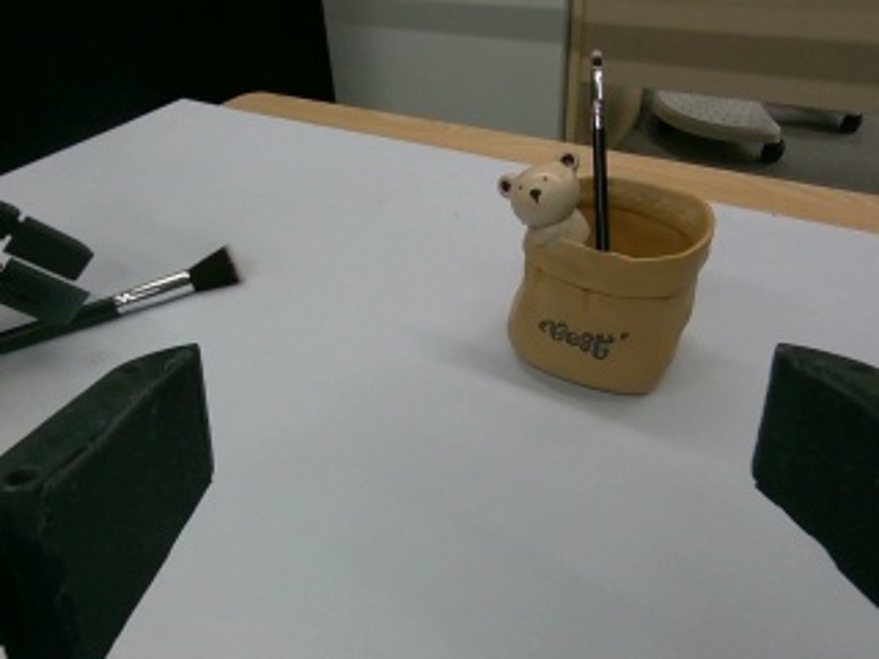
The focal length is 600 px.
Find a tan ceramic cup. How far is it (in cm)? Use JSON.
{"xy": [600, 314], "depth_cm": 24.8}
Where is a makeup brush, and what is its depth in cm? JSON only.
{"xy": [212, 273], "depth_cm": 37.1}
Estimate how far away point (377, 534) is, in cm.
23.1
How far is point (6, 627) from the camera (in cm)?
5.7
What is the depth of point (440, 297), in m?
0.345
